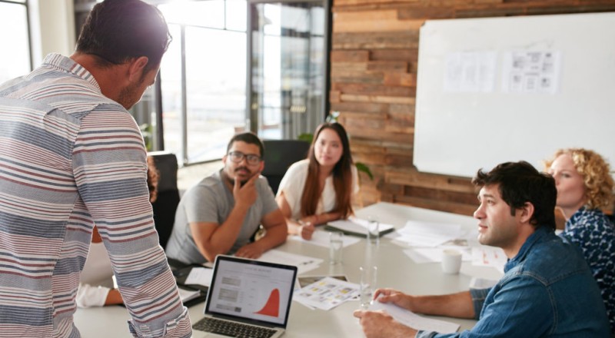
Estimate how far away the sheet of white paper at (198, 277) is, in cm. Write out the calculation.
Edges: (187, 275), (212, 279)
True size: about 9.4 cm
Apparent size = sqrt((212 - 187)^2 + (279 - 275)^2) = 25 px
Focal length: about 540 px
Distance from the camera = focal length * true size / apparent size = 540 * 9.4 / 25 = 203.0 cm
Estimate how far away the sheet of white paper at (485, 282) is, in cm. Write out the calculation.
Edges: (470, 282), (495, 284)
True size: about 10.1 cm
Apparent size = sqrt((495 - 470)^2 + (284 - 282)^2) = 25 px
Distance from the camera = focal length * true size / apparent size = 540 * 10.1 / 25 = 218.2 cm
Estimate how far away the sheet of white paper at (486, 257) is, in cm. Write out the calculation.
Edges: (471, 252), (506, 262)
True size: about 16.9 cm
Apparent size = sqrt((506 - 471)^2 + (262 - 252)^2) = 36 px
Distance from the camera = focal length * true size / apparent size = 540 * 16.9 / 36 = 253.5 cm
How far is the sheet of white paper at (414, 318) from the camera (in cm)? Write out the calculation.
Edges: (369, 306), (455, 332)
True size: about 29.9 cm
Apparent size = sqrt((455 - 369)^2 + (332 - 306)^2) = 90 px
Distance from the camera = focal length * true size / apparent size = 540 * 29.9 / 90 = 179.4 cm
